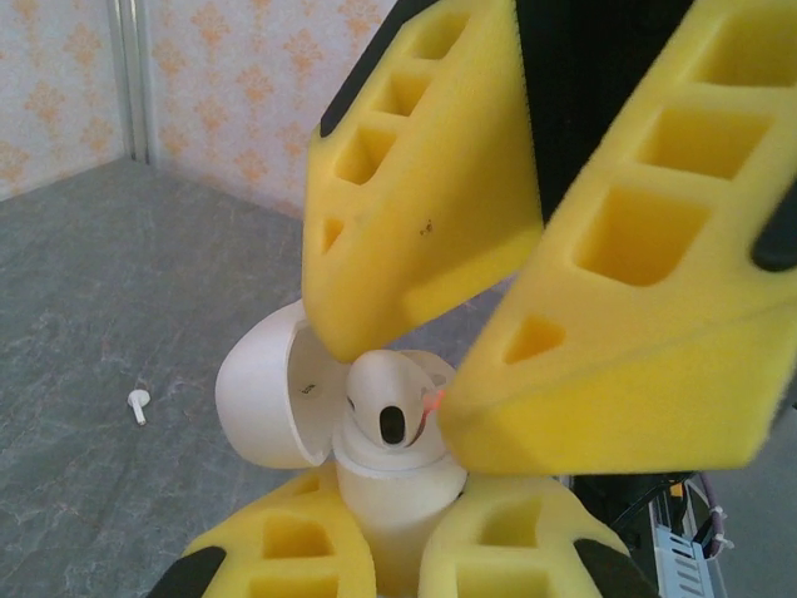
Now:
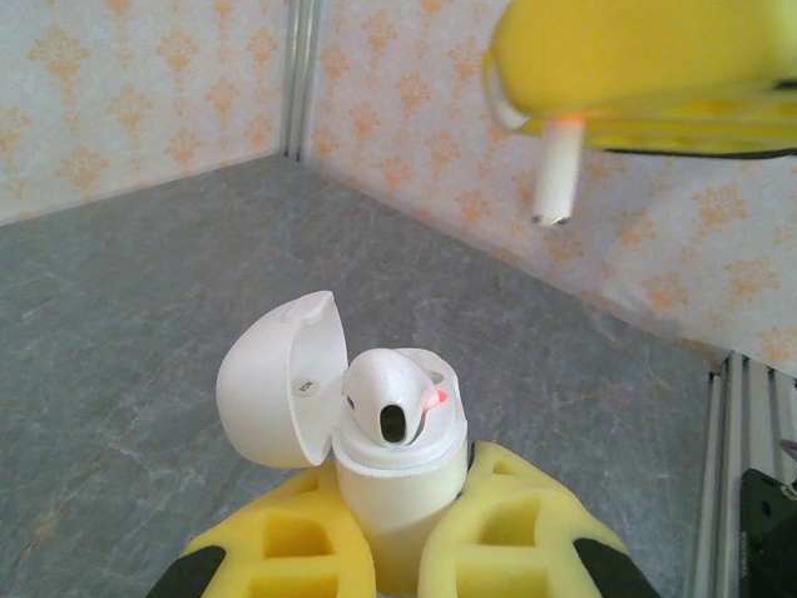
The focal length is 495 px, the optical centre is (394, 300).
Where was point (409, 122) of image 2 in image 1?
[256, 116]
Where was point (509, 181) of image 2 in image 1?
hidden
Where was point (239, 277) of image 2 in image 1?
[94, 298]
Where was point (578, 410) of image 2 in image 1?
hidden
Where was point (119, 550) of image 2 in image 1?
out of view
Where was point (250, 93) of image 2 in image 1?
[78, 97]
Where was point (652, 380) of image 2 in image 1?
hidden
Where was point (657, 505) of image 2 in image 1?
hidden
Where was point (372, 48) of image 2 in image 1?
[206, 42]
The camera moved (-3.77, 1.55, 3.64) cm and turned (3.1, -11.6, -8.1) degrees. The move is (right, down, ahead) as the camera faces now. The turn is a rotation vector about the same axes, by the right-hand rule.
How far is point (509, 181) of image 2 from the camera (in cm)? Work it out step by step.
Match in image 1: hidden, so can't triangulate
Estimated depth ≈ 68.8 cm
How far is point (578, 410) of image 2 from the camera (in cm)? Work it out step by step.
Match in image 1: hidden, so can't triangulate
Estimated depth ≈ 47.3 cm
